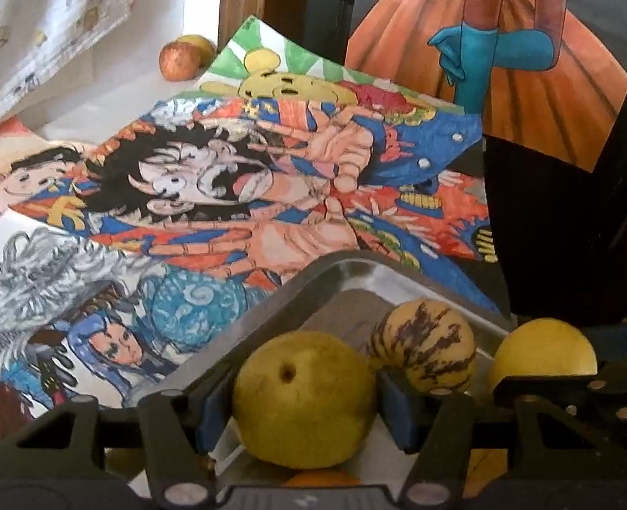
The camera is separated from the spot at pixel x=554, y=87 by 69.1 centimeters.
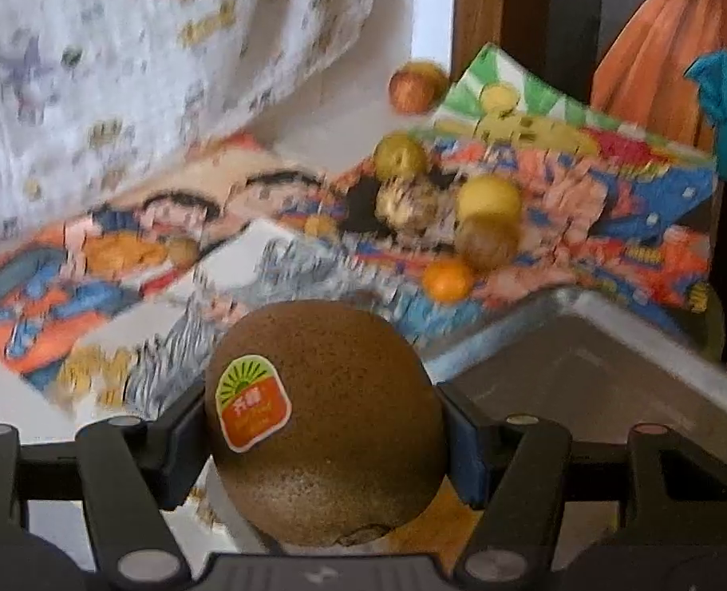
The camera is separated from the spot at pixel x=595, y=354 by 38.1 centimeters.
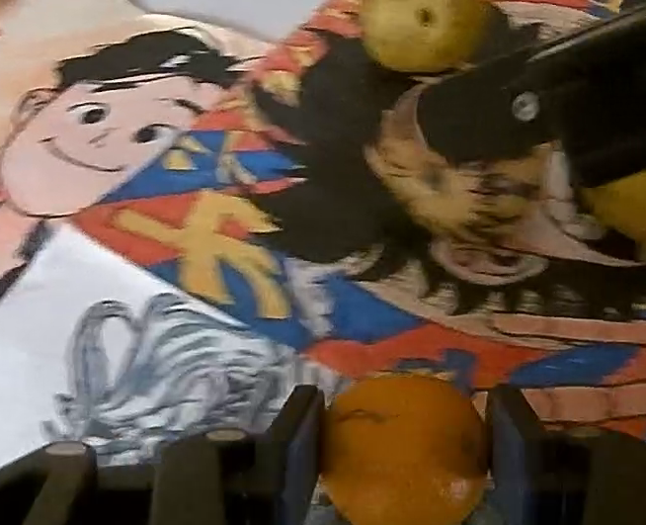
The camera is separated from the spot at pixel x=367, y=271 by 22.7 centimeters.
